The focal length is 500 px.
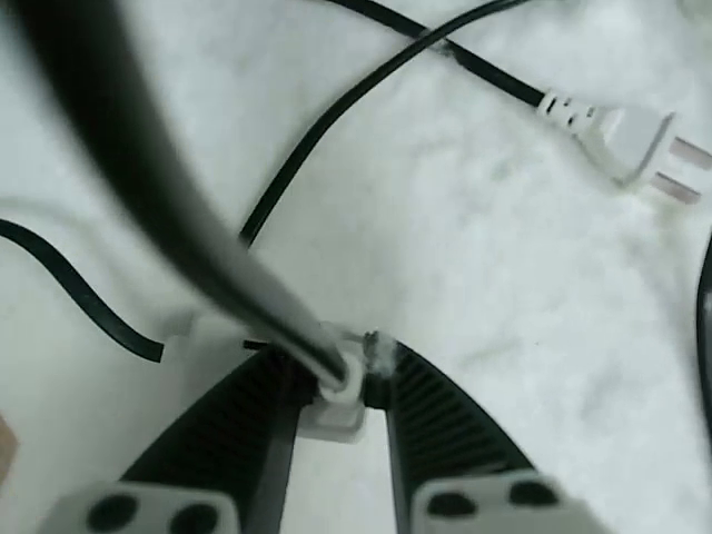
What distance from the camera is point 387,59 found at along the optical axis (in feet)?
0.507

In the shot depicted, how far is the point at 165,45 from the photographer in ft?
0.499

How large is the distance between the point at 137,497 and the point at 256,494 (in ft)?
0.058

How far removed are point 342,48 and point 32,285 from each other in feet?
0.377

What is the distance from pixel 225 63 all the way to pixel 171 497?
12.5cm

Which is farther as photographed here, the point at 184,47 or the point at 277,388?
the point at 184,47

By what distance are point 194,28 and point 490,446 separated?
0.469 ft

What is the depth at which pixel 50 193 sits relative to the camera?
0.486 feet

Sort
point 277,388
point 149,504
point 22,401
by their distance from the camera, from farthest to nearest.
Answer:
point 22,401, point 277,388, point 149,504

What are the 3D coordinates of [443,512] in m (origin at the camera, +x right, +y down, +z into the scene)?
(0.012, 0.037, 0.077)

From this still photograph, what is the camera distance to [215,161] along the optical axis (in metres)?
0.151

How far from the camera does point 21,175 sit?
0.486 ft

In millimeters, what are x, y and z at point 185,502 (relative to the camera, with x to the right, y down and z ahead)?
(-27, 35, 74)

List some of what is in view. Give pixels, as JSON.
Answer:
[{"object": "loose white two-prong plug", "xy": [630, 144]}]

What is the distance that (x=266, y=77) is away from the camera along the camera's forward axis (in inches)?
6.03

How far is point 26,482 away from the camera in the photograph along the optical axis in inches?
5.60

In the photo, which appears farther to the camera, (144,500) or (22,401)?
(22,401)

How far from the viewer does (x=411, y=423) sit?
0.101 metres
